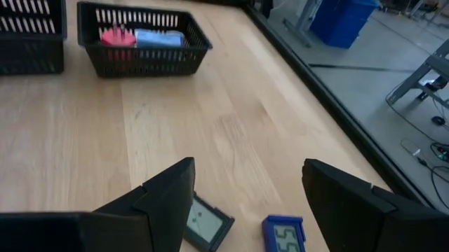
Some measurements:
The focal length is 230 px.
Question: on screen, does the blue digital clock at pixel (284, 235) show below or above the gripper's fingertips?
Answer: The blue digital clock at pixel (284, 235) appears below the gripper's fingertips in the image.

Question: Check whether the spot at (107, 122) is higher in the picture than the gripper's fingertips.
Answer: Yes.

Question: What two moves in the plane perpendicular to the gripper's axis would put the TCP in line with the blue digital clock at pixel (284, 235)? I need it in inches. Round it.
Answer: Move the gripper 2 inches right and 4 inches down.

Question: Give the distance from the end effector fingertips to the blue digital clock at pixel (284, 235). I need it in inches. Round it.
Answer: About 5 inches straight-line.

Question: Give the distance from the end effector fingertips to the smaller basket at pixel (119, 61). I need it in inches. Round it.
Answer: About 9 inches straight-line.

